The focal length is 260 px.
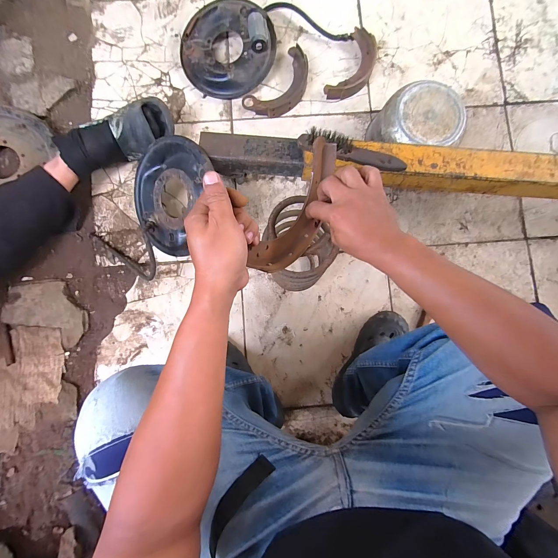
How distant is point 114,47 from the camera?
2.493 feet

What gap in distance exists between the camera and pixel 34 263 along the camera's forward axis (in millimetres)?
709

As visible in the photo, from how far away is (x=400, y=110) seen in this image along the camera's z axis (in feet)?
2.043

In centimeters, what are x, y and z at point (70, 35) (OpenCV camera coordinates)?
(-59.7, -69.6, 74.9)

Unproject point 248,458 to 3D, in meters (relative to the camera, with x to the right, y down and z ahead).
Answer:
(-0.037, 0.220, 0.320)

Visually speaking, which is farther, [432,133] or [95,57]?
[95,57]

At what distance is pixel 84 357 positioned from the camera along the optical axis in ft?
2.281

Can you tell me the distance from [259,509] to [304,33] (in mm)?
1095

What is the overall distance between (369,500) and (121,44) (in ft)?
3.887

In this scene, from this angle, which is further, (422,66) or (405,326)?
(422,66)

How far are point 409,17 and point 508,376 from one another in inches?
40.52

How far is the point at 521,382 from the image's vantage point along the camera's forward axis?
0.241m

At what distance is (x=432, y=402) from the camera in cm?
32.6

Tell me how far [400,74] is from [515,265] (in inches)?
25.15

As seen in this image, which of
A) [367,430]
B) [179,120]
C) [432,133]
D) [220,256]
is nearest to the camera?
[220,256]

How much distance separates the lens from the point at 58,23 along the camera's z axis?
754mm

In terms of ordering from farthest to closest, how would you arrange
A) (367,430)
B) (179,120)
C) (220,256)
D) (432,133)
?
(179,120) → (432,133) → (367,430) → (220,256)

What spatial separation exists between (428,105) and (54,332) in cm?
109.0

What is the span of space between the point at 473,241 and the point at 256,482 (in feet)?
2.593

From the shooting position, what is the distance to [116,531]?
0.662ft

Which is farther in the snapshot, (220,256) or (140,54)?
(140,54)

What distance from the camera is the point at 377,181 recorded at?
331mm

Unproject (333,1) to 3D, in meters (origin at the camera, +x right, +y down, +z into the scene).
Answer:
(0.163, -0.822, 0.775)
